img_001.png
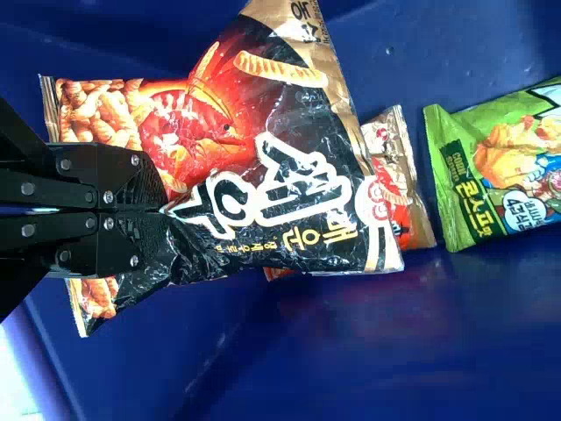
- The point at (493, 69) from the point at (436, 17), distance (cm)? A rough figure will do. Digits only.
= 5
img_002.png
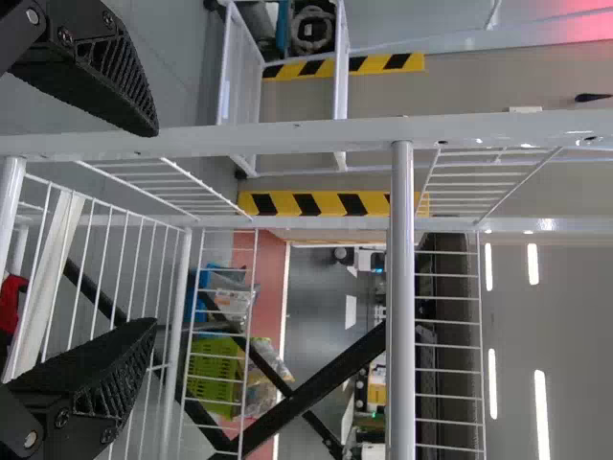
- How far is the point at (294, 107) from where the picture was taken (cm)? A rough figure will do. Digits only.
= 168
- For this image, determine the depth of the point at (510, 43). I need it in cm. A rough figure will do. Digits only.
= 153
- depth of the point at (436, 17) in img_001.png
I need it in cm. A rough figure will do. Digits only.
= 23
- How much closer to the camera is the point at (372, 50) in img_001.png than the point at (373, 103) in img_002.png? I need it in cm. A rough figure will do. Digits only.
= 135
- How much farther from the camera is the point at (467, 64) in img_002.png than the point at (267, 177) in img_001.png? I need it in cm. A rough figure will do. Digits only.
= 142
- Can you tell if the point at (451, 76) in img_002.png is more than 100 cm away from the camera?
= Yes
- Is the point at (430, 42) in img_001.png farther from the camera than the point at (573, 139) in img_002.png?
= Yes
